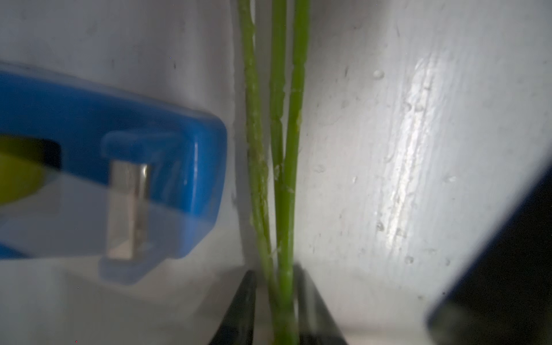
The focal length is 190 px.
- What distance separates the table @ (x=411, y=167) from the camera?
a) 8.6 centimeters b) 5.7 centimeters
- a) 8.6 centimeters
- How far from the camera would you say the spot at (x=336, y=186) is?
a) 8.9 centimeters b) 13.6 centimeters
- a) 8.9 centimeters
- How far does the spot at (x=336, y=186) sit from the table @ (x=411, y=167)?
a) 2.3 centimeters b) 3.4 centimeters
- b) 3.4 centimeters
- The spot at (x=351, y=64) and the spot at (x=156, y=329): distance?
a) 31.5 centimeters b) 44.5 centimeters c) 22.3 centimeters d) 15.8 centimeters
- d) 15.8 centimeters
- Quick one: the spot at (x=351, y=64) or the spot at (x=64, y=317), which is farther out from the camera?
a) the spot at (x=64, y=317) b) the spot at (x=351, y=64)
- a) the spot at (x=64, y=317)
